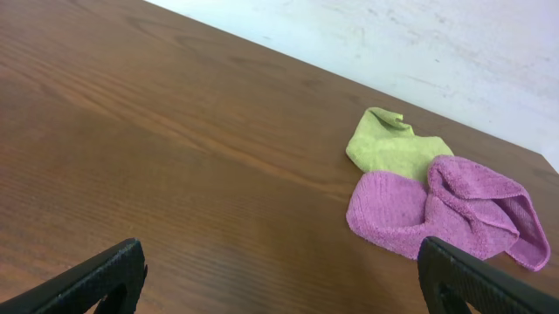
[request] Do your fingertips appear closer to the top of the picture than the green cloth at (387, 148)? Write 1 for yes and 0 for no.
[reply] 0
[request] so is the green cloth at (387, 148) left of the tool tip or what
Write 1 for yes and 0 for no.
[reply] 0
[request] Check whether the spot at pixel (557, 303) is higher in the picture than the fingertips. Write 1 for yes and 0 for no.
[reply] 0
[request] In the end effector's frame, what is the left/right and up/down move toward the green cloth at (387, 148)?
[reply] right by 14.8 cm and down by 7.9 cm
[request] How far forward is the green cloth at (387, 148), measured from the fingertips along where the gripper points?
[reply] 28.2 cm
